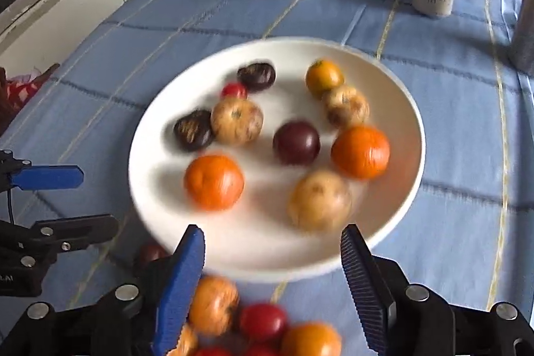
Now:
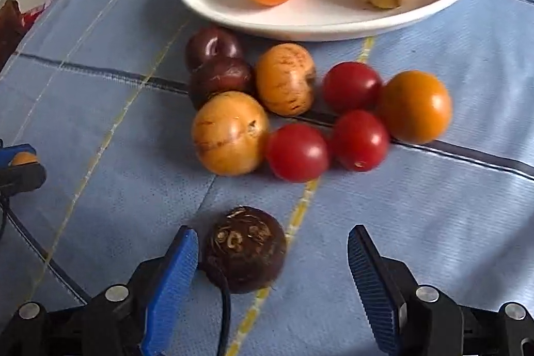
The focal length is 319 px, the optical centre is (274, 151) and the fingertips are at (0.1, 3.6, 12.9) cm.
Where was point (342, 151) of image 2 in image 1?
out of view
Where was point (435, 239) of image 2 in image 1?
out of view
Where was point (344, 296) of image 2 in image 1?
out of view
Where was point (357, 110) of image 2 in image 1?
[262, 347]
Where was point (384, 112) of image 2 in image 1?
[284, 349]
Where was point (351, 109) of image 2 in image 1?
[258, 344]
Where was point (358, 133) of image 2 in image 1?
out of view
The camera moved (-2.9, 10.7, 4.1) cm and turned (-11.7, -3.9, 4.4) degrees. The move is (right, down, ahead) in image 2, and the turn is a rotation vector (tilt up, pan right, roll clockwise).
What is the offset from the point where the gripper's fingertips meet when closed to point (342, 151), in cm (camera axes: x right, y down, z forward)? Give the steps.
In image 1: out of view, so can't triangulate
Estimated depth ≈ 15.1 cm
Right of the camera = (x - centre x) * depth / focal length = (342 - 274) * 15.1 / 319 = 3.2 cm
Down from the camera = (y - centre y) * depth / focal length = (151 - 151) * 15.1 / 319 = 0.0 cm
Offset = (right, down, depth) - fingertips = (3.2, 0.0, 15.1) - (0.1, 3.6, 12.9) = (3.1, -3.6, 2.2) cm
Is that point where the fingertips would close? no
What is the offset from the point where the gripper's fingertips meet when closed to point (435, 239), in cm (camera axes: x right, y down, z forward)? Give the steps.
In image 1: out of view, so can't triangulate
Estimated depth ≈ 13.9 cm
Right of the camera ≈ 7.9 cm
Down from the camera ≈ 4.3 cm
Offset = (right, down, depth) - fingertips = (7.9, 4.3, 13.9) - (0.1, 3.6, 12.9) = (7.8, 0.7, 1.0) cm
Is that point where the fingertips would close? no
